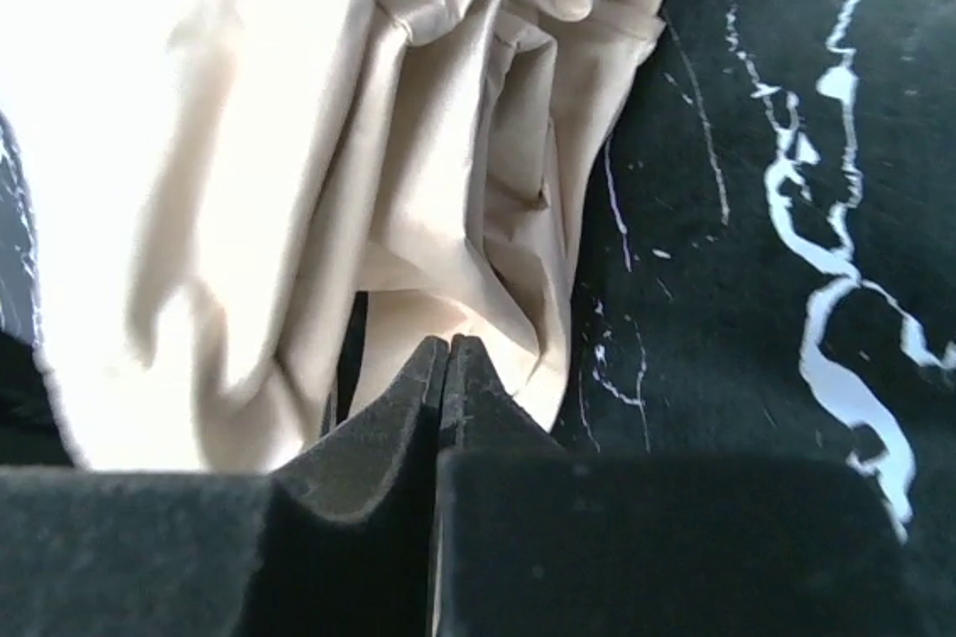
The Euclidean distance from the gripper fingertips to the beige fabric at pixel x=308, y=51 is 6 cm.
